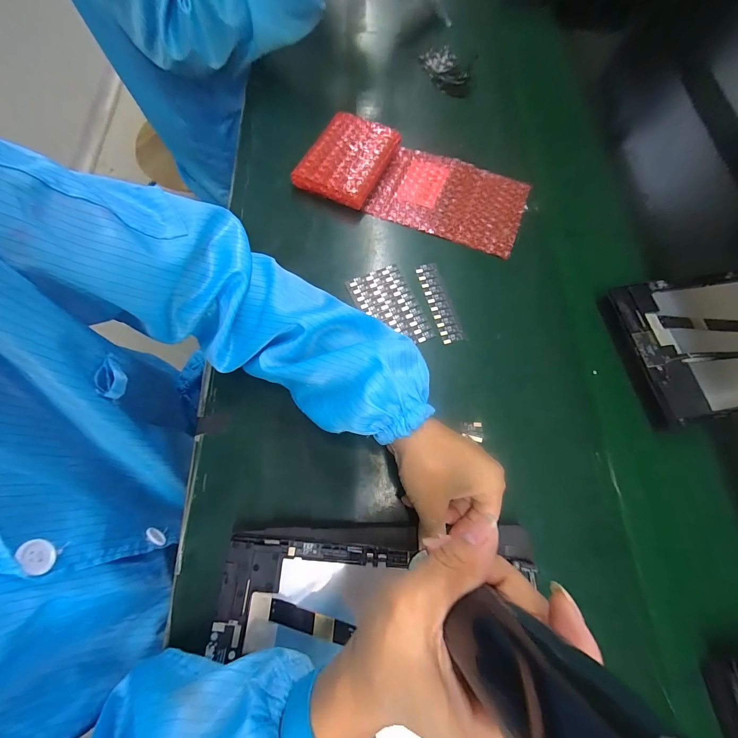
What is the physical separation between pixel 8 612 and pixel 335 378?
0.216 m

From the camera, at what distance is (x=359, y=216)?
1.291 feet

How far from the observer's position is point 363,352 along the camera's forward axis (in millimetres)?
224

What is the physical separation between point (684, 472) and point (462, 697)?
31.9cm

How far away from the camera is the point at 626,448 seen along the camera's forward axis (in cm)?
31.3

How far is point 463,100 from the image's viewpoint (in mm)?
495

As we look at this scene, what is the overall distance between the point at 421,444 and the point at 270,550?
5.85 inches

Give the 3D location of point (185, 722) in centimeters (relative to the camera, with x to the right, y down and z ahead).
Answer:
(-9.9, 19.0, 17.0)

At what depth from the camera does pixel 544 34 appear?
646 mm

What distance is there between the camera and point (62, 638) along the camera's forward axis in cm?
20.6

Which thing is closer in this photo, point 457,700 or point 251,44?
point 457,700

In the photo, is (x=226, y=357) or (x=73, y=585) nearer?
(x=73, y=585)

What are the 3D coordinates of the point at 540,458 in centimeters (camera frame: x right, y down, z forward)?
(16.7, 8.8, 30.7)

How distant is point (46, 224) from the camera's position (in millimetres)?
165

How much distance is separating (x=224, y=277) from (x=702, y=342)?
1.527 feet

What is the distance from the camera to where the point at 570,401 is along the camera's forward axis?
0.323 meters

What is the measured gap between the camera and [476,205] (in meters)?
0.393

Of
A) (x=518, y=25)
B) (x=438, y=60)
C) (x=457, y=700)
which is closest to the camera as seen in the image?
(x=457, y=700)

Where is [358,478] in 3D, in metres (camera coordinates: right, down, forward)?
(-0.010, 0.101, 0.291)

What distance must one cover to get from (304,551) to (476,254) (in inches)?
13.91

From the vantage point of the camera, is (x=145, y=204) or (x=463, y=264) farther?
(x=463, y=264)

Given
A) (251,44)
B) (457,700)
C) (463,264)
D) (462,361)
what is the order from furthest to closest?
(251,44) > (463,264) > (462,361) > (457,700)

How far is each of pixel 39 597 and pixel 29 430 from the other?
0.097m
